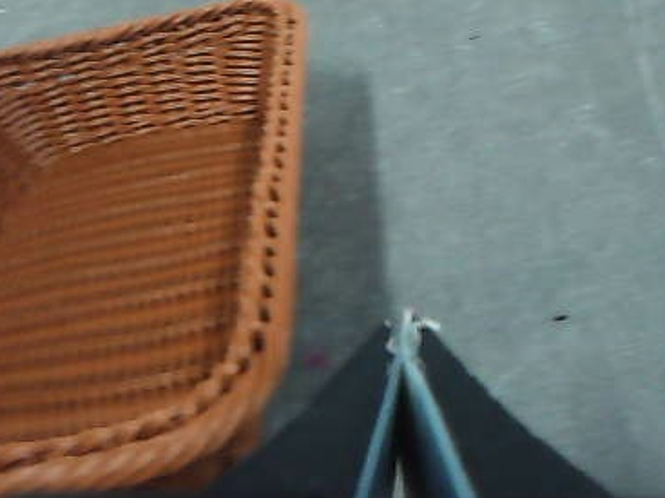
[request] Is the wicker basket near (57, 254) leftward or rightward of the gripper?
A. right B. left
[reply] B.
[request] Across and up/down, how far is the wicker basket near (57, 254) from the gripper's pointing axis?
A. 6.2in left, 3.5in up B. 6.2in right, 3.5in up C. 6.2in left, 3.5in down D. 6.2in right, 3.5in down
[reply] C.
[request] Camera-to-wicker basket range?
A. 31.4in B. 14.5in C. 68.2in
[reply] B.
